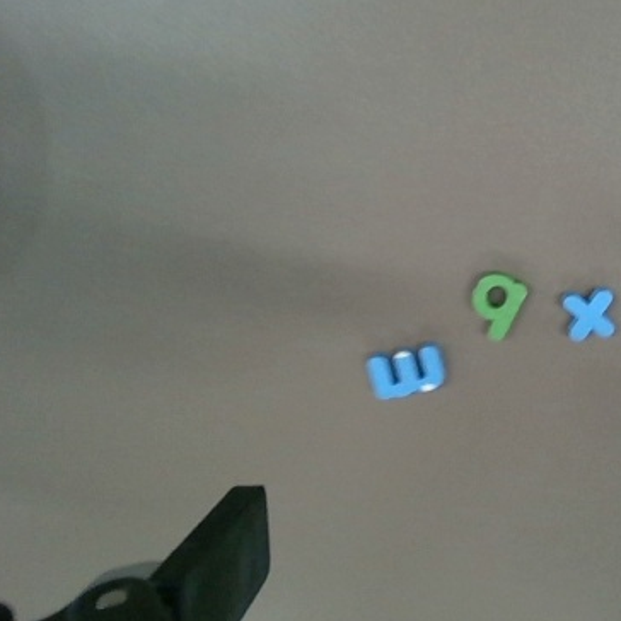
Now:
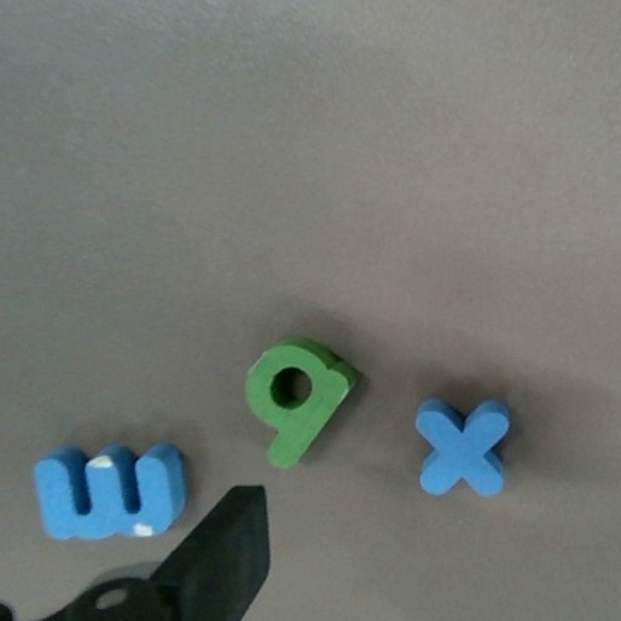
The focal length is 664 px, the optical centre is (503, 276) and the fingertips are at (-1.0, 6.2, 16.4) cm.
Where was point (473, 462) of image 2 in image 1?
[596, 320]
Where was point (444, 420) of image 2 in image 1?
[577, 300]
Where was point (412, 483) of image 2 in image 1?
[564, 338]
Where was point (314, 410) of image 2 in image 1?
[510, 306]
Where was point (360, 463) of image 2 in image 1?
[536, 332]
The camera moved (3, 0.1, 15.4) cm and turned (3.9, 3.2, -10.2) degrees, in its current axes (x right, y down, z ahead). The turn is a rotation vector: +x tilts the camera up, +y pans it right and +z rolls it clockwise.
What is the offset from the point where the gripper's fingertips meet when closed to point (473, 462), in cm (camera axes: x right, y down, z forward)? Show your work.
In image 1: (596, 320)
Lens distortion: small
Corrected for the turn = (596, 320) rotated by (-3.9, -3.2, 10.2) degrees = (546, 378)
Shift in y = 378 - 462 = -84 px
Pixels from centre = 378 - 276 = 102 px
Depth = (focal length * move down - pixels from centre * move ahead) / shift = (664 * 0.1 - 102 * 15.4) / (-84) = (66.4 - 1570.8) / (-84) = -1504.4 / (-84) = 17.9 cm
Right of the camera = (x - centre x) * depth / focal length = (473 - 503) * 17.9 / 664 = -0.8 cm
Down from the camera = (y - centre y) * depth / focal length = (462 - 276) * 17.9 / 664 = 5.0 cm
From the fingertips = (right, down, depth) - fingertips = (-0.8, 5.0, 17.9) - (-1.0, 6.2, 16.4) = (0.2, -1.2, 1.5) cm
Between the fingers? no
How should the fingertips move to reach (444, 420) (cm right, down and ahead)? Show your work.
In image 1: (577, 300)
Lens distortion: small
Corrected for the turn = (577, 300) rotated by (-3.9, -3.2, 10.2) degrees = (531, 354)
Shift in x = 531 - 444 = 87 px
Pixels from centre = 531 - 503 = 28 px
Depth = (focal length * move right - pixels from centre * move ahead) / shift = (664 * 3 - 28 * 15.4) / 87 = (1992 - 431.2) / 87 = 1560.8 / 87 = 17.9 cm
Right of the camera = (x - centre x) * depth / focal length = (444 - 503) * 17.9 / 664 = -1.6 cm
Down from the camera = (y - centre y) * depth / focal length = (420 - 276) * 17.9 / 664 = 3.9 cm
From the fingertips = (right, down, depth) - fingertips = (-1.6, 3.9, 17.9) - (-1.0, 6.2, 16.4) = (-0.6, -2.3, 1.5) cm
Between the fingers? no
